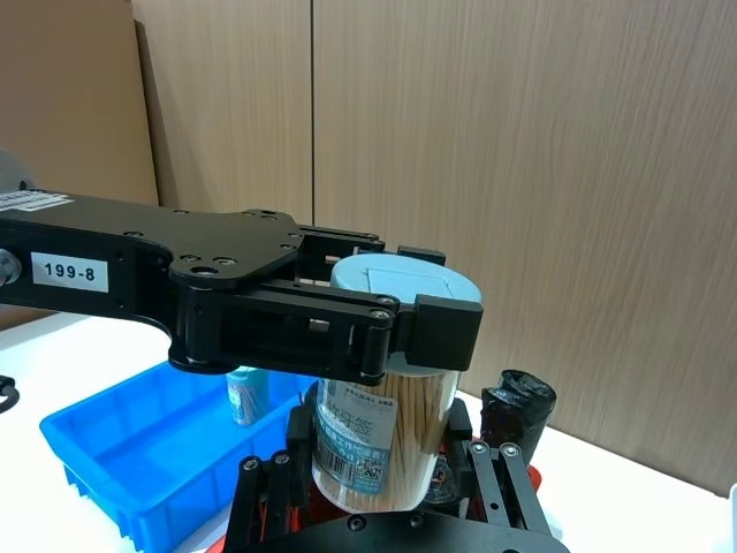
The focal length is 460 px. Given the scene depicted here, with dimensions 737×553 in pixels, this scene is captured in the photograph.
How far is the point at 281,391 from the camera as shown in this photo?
56.2 centimetres

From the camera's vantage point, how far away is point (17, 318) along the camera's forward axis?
29.65 inches

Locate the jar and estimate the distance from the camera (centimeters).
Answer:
[385, 404], 12.5 centimeters

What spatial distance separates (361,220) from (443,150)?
162mm

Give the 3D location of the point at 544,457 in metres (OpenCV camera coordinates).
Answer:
(0.205, 0.209, 0.520)

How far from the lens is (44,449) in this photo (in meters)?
0.499

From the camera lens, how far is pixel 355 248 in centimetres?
17.7

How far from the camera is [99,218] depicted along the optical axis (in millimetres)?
129

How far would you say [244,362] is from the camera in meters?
0.112

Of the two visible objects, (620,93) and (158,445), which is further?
(158,445)

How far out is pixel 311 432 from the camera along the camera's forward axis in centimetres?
14.7

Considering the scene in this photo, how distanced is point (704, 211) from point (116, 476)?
0.628 m

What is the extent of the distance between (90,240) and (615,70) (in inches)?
18.47

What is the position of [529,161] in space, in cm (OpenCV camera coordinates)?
(17.7, -12.5, 49.2)

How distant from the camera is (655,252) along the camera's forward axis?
44.6 centimetres

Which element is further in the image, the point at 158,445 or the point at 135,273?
the point at 158,445

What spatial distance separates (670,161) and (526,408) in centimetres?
27.0
